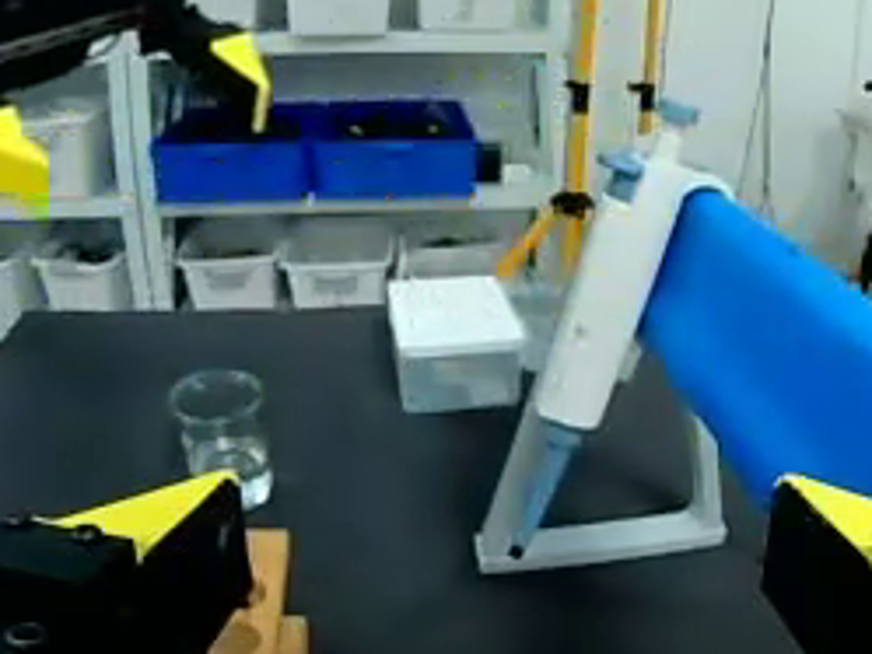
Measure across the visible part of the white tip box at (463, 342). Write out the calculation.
Physical size ≈ 10.8 cm
Edge pixels: (394, 349), (526, 336)
Size in pixels = √((526 − 394)² + (349 − 336)²) = 133 px
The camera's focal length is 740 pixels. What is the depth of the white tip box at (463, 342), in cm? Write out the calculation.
Distance = focal length × physical size ÷ size in pixels = 740 × 10.8 ÷ 133 = 60.1 cm
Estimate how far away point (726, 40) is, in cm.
247.9
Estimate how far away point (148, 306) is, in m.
1.891
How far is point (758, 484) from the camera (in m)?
0.206
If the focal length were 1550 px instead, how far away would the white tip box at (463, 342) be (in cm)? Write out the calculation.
Distance = focal length × physical size ÷ size in pixels = 1550 × 10.8 ÷ 133 = 125.9 cm
